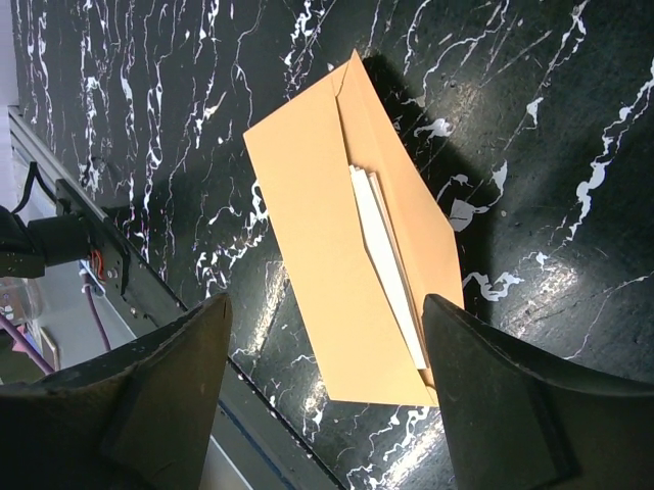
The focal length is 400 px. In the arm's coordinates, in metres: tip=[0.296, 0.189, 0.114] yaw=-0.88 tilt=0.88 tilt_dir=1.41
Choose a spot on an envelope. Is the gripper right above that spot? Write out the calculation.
Envelope: pixel (334, 127)
Spot straight below the gripper: (433, 251)
Offset right in the image ≈ -0.074 m
Offset up in the image ≈ 0.068 m
Image right, in the arm's axes = (cos(yaw), sin(yaw)) = (cos(-0.88), sin(-0.88)) = (0.637, -0.771)
Image up, in the arm's axes = (-sin(yaw), cos(yaw)) = (0.771, 0.637)
Move = offset right × image right + offset up × image up = -0.074 × (0.637, -0.771) + 0.068 × (0.771, 0.637) = (0.005, 0.100) m
New position = tip + move = (0.296, 0.189) + (0.005, 0.100) = (0.301, 0.289) m
Length of the move = √(0.005² + 0.100²) = 0.100 m
Lined up (within 0.02 m)? 0.100 ≥ 0.02, so no
